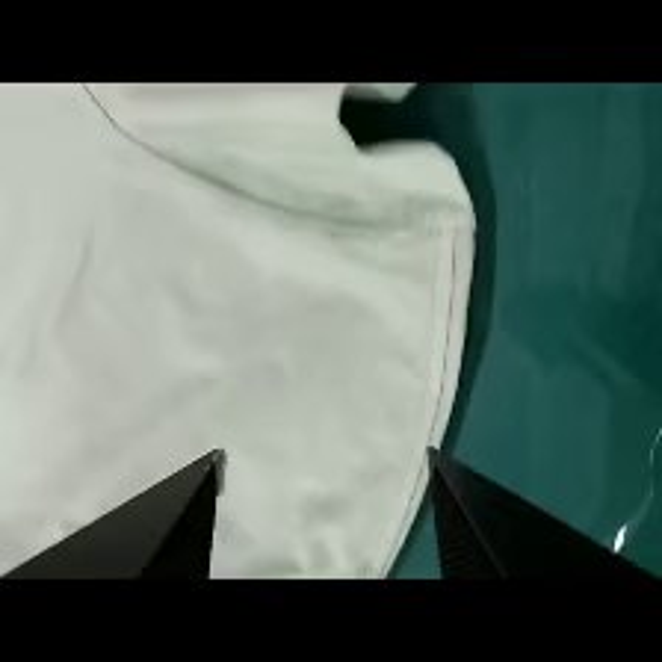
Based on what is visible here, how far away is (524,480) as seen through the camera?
28.0 centimetres

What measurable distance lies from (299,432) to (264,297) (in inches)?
2.63

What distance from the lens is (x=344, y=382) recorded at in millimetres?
305

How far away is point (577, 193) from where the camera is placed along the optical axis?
24.5 cm

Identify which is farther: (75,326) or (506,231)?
(75,326)

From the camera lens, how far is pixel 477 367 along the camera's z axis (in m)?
0.277

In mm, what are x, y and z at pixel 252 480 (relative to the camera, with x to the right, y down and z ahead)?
(-17, 57, 342)

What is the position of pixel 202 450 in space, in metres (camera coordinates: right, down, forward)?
(-0.044, 0.043, 0.352)

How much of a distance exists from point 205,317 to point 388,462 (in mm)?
112

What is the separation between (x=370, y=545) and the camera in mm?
322

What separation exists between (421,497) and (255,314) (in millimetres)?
113

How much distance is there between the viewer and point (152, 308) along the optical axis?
1.130 feet

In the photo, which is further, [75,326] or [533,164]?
[75,326]

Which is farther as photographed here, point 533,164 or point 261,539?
point 261,539

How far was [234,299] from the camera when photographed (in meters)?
0.320

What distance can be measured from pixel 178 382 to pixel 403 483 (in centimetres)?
12.4

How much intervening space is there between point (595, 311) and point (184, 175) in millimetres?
188

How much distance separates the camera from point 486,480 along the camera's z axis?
0.145 m

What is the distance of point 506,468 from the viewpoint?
0.924 ft

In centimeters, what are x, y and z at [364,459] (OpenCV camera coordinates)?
(3.6, 4.2, 31.1)

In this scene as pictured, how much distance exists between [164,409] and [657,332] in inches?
9.08
